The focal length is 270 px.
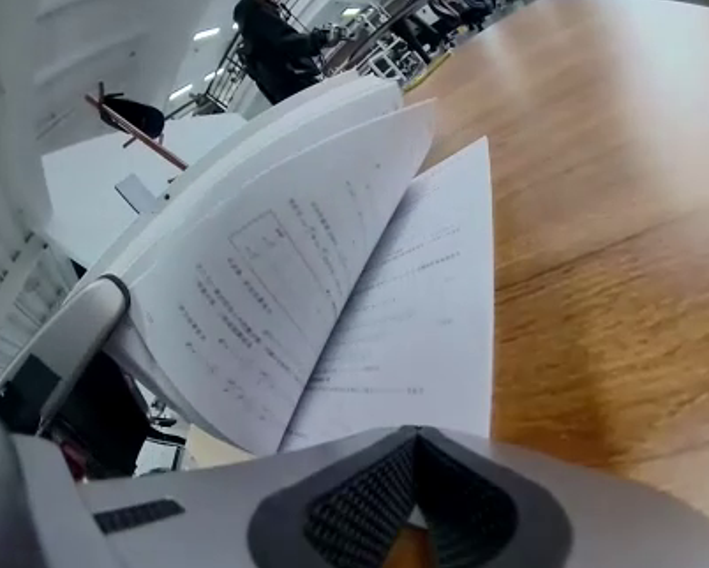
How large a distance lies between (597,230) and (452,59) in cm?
70.1

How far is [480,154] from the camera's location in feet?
0.612

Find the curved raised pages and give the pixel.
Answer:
[270,286]

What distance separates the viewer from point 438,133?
28.0 centimetres

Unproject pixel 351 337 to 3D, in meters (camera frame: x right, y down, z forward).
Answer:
(-0.002, 0.035, 0.174)

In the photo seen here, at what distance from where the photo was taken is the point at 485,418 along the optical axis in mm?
84

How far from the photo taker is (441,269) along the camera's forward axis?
0.490 feet

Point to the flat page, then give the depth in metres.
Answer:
[420,304], 0.146 metres

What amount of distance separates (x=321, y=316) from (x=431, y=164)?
0.180 meters

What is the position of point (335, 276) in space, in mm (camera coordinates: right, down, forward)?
(-12, -5, 170)

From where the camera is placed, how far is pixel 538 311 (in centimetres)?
9.0

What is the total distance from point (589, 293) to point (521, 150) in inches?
5.00

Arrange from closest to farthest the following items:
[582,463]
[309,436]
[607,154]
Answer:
[582,463], [607,154], [309,436]

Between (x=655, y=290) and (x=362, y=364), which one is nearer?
(x=655, y=290)

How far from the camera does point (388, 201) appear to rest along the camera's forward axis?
0.193 meters

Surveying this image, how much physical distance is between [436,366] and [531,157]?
0.146 metres

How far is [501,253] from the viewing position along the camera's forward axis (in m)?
0.121

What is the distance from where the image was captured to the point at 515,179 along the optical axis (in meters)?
0.141
